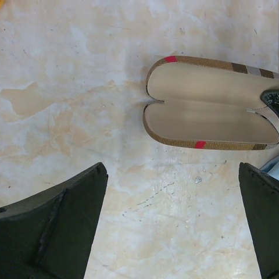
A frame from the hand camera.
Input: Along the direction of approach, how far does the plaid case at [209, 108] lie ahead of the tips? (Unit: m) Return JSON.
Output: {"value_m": 0.120}
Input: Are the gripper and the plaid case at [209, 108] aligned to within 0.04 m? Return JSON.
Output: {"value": false}
